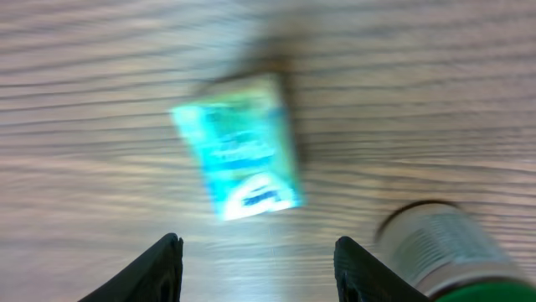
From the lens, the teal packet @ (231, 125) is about thirteen centimetres away.
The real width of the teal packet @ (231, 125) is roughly six centimetres.
